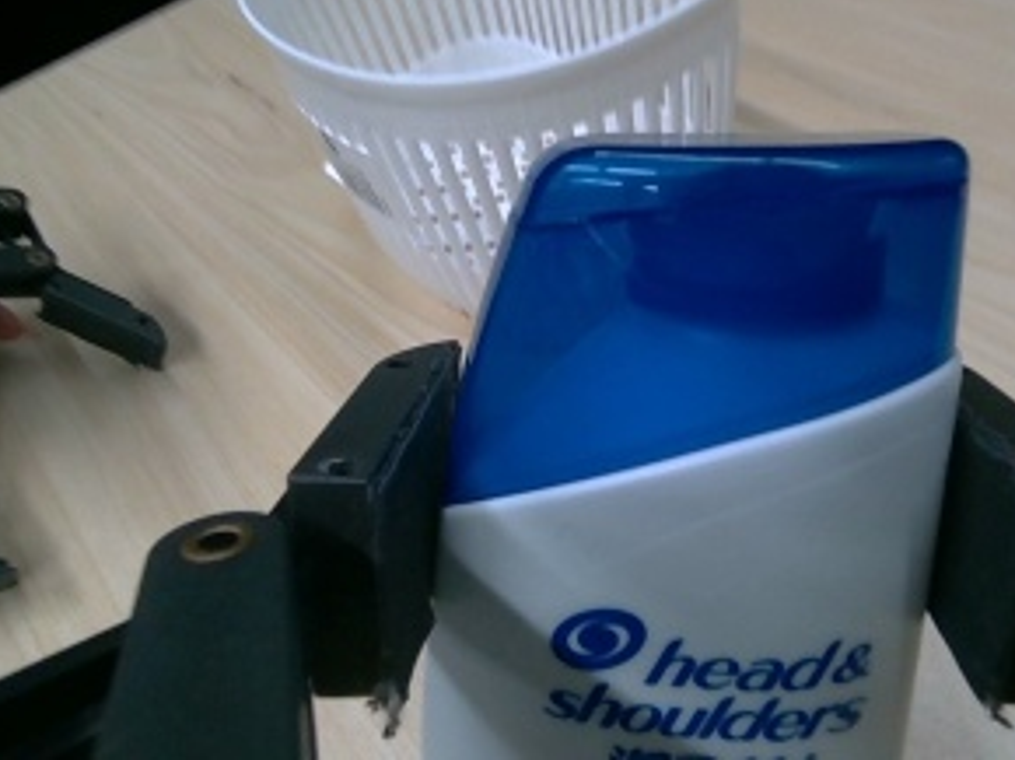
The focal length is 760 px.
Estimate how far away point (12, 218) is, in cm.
24.7
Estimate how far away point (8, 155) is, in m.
0.377
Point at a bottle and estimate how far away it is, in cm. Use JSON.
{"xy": [712, 372], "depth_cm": 7.3}
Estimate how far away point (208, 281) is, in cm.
29.9
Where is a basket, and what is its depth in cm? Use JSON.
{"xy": [474, 36], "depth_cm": 30.4}
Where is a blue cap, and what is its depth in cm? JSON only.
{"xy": [722, 295], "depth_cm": 7.3}
